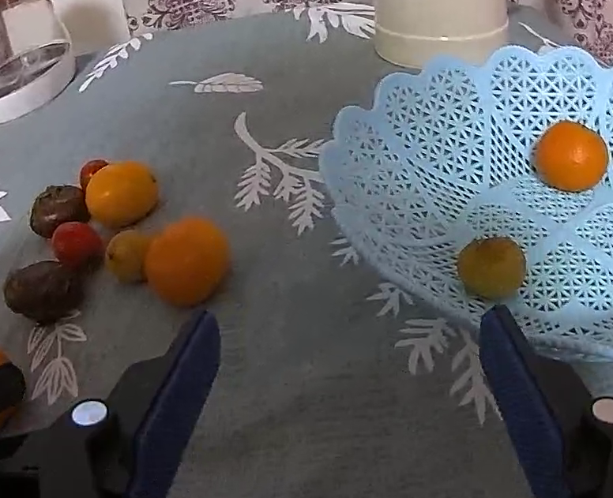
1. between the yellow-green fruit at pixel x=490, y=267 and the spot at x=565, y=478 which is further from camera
The yellow-green fruit at pixel x=490, y=267.
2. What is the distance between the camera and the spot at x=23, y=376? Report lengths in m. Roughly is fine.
About 0.18 metres.
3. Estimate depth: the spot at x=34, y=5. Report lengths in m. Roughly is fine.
About 0.45 metres.
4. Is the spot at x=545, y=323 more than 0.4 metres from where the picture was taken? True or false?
False.
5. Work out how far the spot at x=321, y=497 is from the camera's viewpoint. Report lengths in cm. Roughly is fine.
About 15 centimetres.
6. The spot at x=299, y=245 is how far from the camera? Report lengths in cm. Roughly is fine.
About 24 centimetres.
